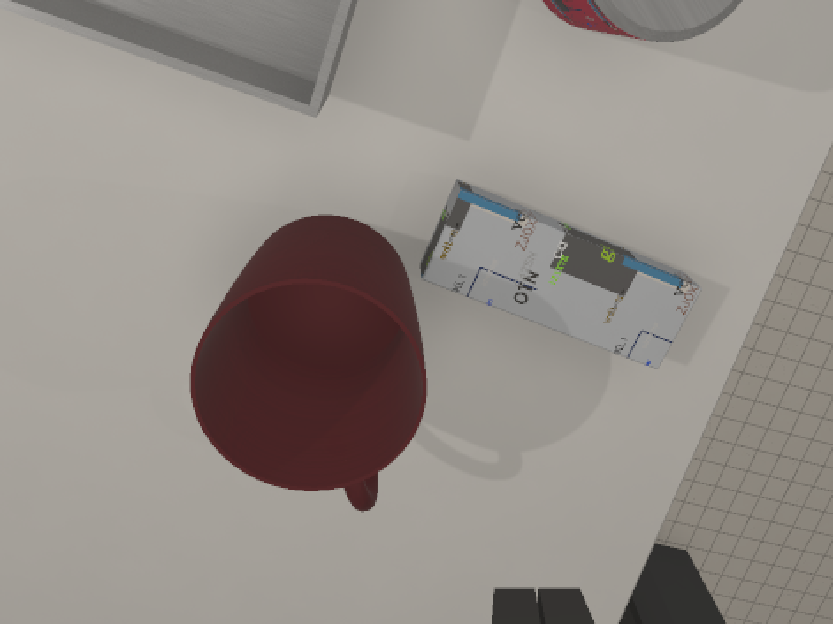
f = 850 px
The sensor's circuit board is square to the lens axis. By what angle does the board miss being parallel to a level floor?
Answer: 21°.
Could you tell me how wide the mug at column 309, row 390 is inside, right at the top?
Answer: 93 mm.
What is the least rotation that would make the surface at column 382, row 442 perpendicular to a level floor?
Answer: 1°.
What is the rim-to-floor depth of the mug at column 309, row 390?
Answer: 114 mm.
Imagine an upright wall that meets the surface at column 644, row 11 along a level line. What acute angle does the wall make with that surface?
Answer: 90°.
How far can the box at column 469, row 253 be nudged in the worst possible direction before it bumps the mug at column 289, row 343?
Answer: 7 mm.
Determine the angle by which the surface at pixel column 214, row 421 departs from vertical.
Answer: 1°.
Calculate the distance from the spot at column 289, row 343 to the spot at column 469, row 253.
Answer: 114 mm.
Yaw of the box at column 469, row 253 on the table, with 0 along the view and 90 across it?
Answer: 63°.
